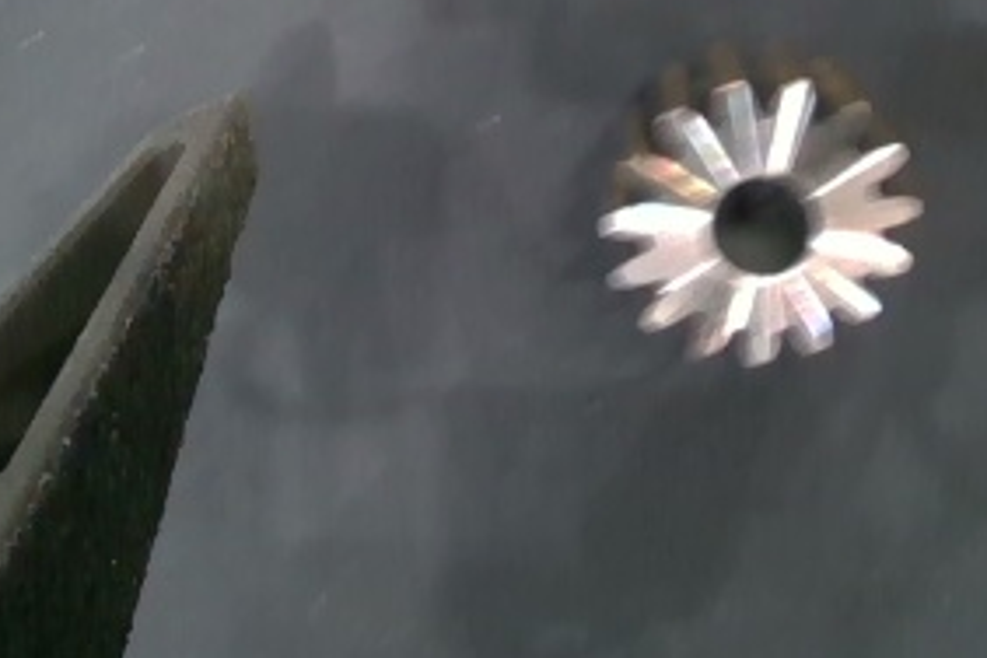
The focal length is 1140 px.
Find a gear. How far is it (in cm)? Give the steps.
Position in the image: (757, 222)
Edges: (636, 155), (868, 278)
Apparent size = √((868 - 636)² + (278 - 155)²) = 263 px
Real size ≈ 3.7 cm
Distance = focal length · real size / apparent size = 1140 · 3.7 / 263 = 16.0 cm
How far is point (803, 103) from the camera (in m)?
0.15
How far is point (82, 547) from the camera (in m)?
0.08
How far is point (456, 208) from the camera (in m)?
0.18
